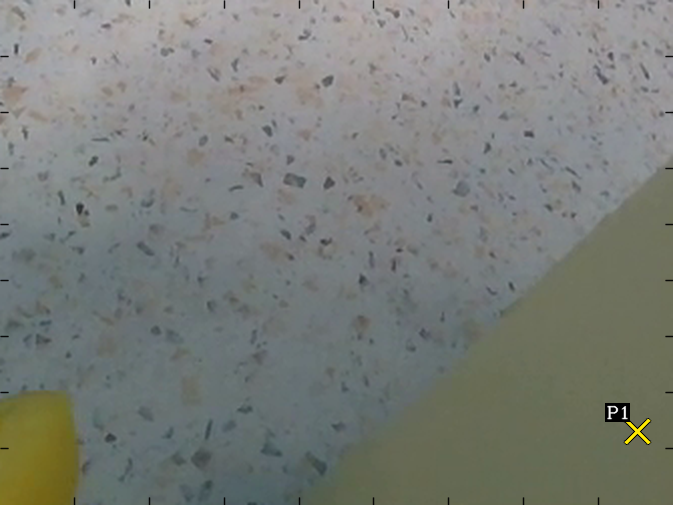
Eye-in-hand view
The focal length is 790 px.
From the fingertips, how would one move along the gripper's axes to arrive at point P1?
Right 0.028 metres / up 0.025 metres / back 0.022 metres.

